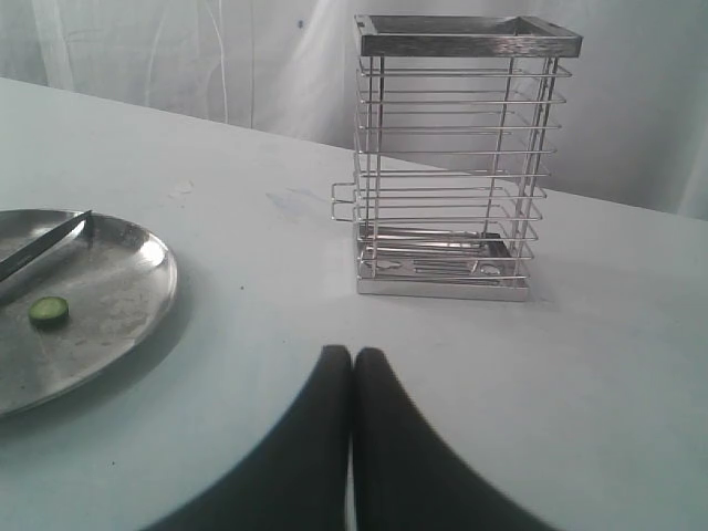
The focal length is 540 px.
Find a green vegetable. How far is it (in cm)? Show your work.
Position in the image: (50, 310)
Edge pixels: (29, 311), (68, 311)
Span in the image = 68 - 29 = 39 px
Actual span: about 2.8 cm
Depth = focal length * actual span / span in the image = 540 * 2.8 / 39 = 38.8 cm
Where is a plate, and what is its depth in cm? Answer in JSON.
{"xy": [114, 271], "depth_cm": 46.1}
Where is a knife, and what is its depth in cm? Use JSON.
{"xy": [48, 240], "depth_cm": 46.3}
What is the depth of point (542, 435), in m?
0.328
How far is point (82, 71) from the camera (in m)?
0.919
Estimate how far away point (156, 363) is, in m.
0.375
